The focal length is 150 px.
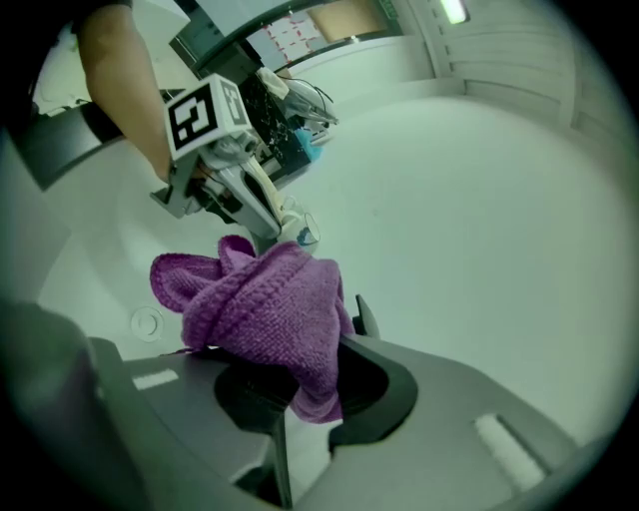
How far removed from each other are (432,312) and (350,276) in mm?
156

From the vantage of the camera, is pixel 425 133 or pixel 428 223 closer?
pixel 428 223

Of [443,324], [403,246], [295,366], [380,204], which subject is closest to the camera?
[295,366]

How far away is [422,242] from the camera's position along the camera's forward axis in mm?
261

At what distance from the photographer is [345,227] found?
37.6 centimetres

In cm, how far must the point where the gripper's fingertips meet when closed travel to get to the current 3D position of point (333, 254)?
24.6

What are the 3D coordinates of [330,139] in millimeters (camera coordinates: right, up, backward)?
(79, 881, -992)

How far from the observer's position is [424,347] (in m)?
0.168

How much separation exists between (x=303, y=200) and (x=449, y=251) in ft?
1.628

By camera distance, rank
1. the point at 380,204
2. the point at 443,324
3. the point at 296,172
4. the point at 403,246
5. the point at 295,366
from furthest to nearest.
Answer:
the point at 296,172 > the point at 380,204 > the point at 403,246 > the point at 443,324 > the point at 295,366

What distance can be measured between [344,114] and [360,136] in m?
1.061

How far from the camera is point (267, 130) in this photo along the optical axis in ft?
1.908

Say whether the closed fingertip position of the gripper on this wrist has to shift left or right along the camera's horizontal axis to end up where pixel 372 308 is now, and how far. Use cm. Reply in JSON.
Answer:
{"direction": "right", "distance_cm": 9.5}

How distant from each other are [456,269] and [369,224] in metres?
0.208

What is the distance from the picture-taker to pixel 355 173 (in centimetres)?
51.7

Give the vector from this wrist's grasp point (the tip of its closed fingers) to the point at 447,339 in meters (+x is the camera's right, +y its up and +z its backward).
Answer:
(0.187, -0.069, -0.052)

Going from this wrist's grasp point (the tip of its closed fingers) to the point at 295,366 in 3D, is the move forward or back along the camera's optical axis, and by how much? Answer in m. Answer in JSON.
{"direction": "back", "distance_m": 0.045}

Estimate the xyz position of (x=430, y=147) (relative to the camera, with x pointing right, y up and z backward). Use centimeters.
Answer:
(42.0, 40.8, -42.7)

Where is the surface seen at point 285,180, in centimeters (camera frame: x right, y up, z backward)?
(-20.7, 43.0, -81.4)

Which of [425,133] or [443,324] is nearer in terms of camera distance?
[443,324]

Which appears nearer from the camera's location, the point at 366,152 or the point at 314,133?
the point at 366,152

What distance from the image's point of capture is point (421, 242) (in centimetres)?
26.1

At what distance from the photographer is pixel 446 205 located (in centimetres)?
27.7

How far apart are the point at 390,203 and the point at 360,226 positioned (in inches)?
4.08

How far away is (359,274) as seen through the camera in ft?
0.934

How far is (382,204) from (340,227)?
126 mm

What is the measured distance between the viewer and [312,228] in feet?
1.184
